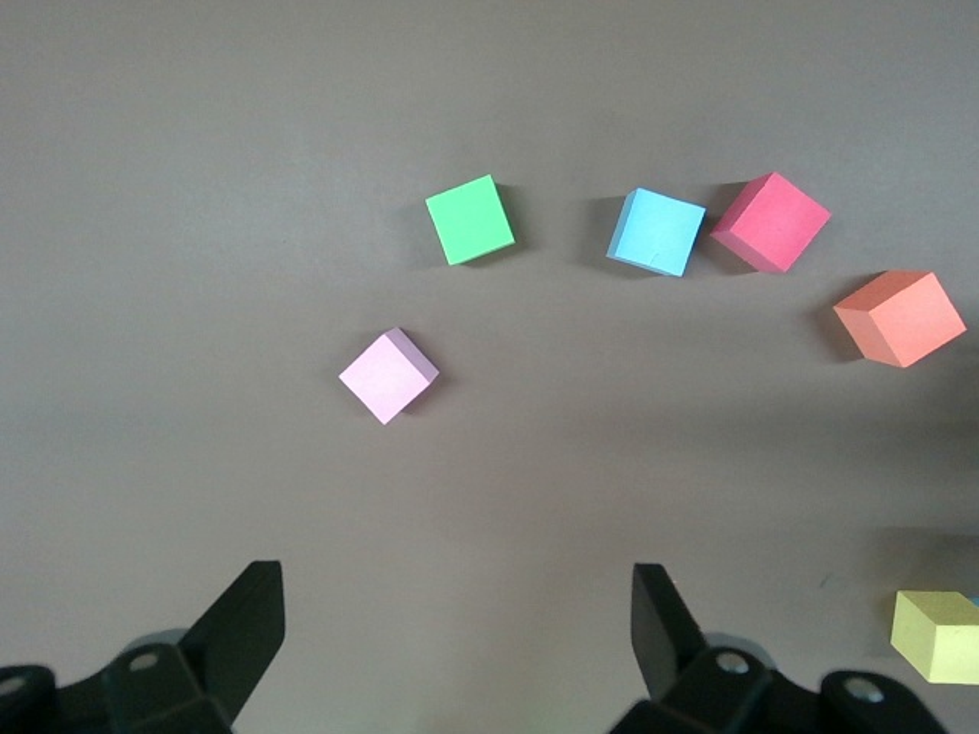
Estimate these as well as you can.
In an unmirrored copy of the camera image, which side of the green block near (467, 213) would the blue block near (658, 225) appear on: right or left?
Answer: right
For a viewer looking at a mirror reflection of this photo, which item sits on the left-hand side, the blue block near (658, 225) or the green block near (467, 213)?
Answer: the blue block
